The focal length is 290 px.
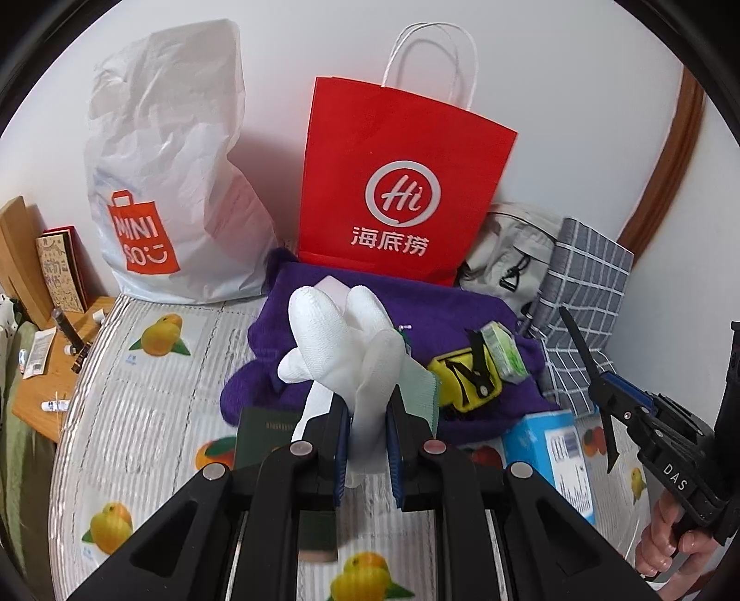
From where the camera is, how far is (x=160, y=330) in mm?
289

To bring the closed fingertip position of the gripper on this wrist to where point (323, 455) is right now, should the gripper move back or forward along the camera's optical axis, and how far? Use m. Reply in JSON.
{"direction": "back", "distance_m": 0.055}

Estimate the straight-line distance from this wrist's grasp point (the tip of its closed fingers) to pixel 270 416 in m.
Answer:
0.113

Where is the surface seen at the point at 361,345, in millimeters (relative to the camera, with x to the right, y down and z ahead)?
(-1, 9, 110)

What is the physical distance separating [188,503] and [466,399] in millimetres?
302

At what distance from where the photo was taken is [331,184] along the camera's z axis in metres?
0.289

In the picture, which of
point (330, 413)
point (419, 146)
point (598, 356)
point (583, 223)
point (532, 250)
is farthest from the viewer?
point (598, 356)

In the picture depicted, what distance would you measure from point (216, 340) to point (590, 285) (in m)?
0.545

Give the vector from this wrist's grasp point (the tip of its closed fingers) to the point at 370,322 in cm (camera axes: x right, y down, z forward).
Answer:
(0.3, -3.4, 0.2)

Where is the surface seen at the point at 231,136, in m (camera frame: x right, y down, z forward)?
(-0.120, -0.167, 0.196)

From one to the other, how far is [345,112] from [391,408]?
272 mm

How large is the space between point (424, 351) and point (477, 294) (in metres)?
0.135

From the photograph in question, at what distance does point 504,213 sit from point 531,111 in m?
0.199

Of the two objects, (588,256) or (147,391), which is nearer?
(147,391)

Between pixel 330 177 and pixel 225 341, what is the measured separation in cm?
22.3

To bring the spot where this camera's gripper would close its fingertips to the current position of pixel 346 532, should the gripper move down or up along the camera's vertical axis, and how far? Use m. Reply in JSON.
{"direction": "down", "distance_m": 0.158}

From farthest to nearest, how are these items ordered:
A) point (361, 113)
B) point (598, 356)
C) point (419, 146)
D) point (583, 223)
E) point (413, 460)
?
point (598, 356) → point (583, 223) → point (419, 146) → point (361, 113) → point (413, 460)

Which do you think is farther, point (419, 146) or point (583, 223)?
point (583, 223)

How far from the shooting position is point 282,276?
34.4 centimetres

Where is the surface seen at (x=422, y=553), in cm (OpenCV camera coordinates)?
(5.5, 22.3, 20.1)

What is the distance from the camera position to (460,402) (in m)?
0.291

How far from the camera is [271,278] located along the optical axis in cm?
35.3

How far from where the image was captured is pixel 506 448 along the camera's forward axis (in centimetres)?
28.4

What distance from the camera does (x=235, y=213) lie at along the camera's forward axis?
25.8 centimetres

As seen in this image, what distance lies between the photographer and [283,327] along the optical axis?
30.5 cm

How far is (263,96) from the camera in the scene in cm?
28.3

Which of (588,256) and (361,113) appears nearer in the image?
(361,113)
